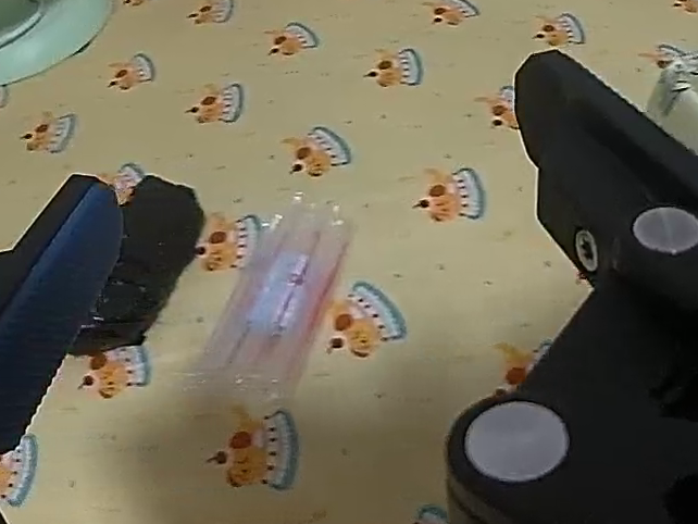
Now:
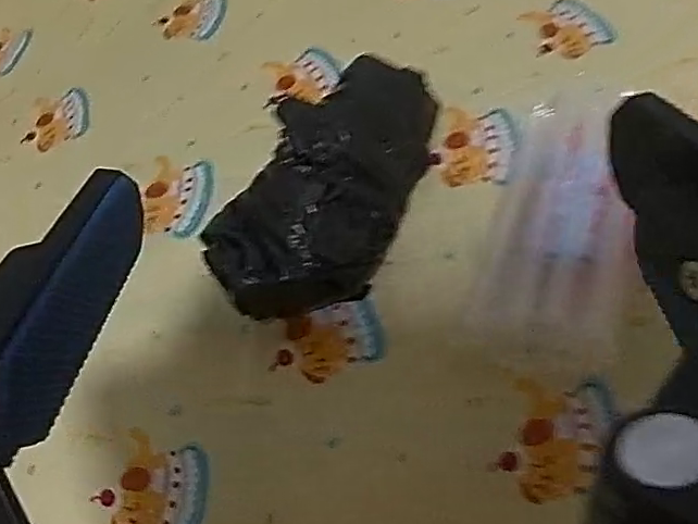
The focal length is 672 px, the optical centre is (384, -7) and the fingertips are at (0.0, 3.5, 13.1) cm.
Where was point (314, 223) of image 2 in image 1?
[108, 292]
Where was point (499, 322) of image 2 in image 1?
[214, 366]
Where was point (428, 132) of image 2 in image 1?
[198, 231]
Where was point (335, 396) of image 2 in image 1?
[117, 407]
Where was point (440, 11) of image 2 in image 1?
[226, 135]
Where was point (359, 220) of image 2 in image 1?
[130, 292]
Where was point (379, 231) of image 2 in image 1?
[145, 300]
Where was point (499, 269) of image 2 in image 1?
[222, 330]
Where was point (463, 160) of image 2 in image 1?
[219, 252]
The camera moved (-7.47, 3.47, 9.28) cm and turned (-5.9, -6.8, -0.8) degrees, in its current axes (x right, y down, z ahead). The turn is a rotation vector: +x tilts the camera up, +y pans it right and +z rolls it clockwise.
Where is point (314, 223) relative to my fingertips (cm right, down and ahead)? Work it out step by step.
In image 1: (108, 292)
Lens distortion: too large to triangulate
Depth ~ 19.0 cm
Right of the camera ~ -2.1 cm
Down from the camera ~ 6.8 cm
Offset = (right, down, depth) - fingertips = (-2.1, 6.8, 19.0) - (0.0, 3.5, 13.1) = (-2.1, 3.3, 5.9) cm
Is that point where the fingertips would close? no
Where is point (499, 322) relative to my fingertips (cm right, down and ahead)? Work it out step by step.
In image 1: (214, 366)
Lens distortion: too large to triangulate
Depth ~ 18.3 cm
Right of the camera ~ 3.5 cm
Down from the camera ~ 9.9 cm
Offset = (right, down, depth) - fingertips = (3.5, 9.9, 18.3) - (0.0, 3.5, 13.1) = (3.5, 6.4, 5.2) cm
Is that point where the fingertips would close? no
